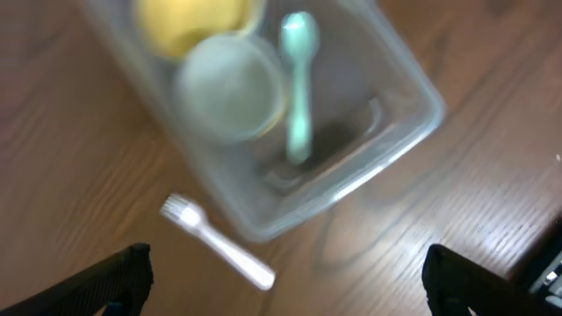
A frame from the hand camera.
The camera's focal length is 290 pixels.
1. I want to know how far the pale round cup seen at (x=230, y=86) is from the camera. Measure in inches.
approximately 8.2 in
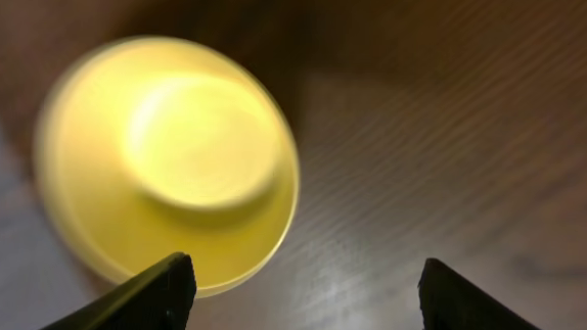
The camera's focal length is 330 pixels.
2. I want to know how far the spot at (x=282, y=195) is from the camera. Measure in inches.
approximately 7.1 in
